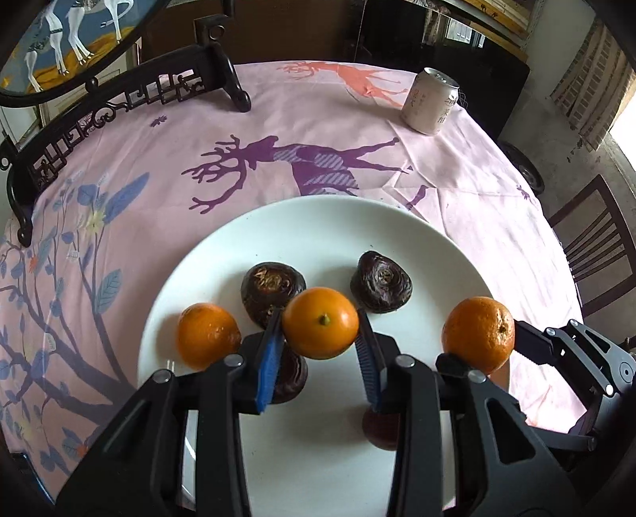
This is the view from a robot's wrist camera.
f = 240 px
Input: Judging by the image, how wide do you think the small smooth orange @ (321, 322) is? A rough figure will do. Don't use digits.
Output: Three centimetres
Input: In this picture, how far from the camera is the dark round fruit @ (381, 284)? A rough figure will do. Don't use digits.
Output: Sixteen centimetres
